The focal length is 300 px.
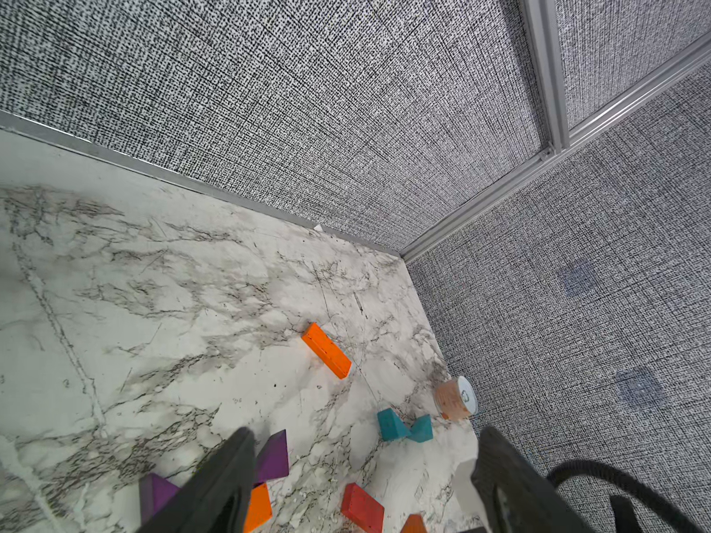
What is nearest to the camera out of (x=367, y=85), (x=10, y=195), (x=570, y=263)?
(x=10, y=195)

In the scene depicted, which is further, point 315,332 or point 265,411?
point 315,332

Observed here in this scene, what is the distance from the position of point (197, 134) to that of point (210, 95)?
5.4 cm

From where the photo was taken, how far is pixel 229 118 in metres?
0.400

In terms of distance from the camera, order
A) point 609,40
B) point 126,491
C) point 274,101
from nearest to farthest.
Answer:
point 126,491
point 274,101
point 609,40

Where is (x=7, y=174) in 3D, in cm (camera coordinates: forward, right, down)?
(26.6, -30.5, -7.5)

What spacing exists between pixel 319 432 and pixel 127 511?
203 mm

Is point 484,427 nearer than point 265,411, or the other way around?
point 265,411

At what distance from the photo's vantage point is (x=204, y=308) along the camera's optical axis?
343 millimetres

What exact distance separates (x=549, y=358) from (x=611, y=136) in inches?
18.64

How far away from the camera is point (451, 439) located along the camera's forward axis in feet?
1.962

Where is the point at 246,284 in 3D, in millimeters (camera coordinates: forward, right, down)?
(404, -147, 23)

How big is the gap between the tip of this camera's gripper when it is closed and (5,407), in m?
0.268

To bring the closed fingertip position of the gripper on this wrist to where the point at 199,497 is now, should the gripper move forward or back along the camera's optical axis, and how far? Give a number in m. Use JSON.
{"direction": "back", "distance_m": 0.027}

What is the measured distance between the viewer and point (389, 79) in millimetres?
437

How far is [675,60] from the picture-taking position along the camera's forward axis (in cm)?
58.9

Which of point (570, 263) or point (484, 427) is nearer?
point (570, 263)

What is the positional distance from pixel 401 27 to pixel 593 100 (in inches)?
19.31

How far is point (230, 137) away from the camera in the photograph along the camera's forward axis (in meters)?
0.420

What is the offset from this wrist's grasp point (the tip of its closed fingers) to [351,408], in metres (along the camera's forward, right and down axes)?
(0.348, -0.007, 0.147)

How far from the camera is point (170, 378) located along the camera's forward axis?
28.5 cm

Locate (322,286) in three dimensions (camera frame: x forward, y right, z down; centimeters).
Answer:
(52.4, -5.8, 3.4)

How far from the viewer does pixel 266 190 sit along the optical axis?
51.5 centimetres

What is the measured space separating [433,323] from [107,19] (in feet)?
2.572

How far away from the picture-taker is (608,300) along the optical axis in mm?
609

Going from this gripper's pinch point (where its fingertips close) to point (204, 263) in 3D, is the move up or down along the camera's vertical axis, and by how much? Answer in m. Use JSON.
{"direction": "up", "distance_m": 0.055}

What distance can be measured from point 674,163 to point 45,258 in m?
0.968
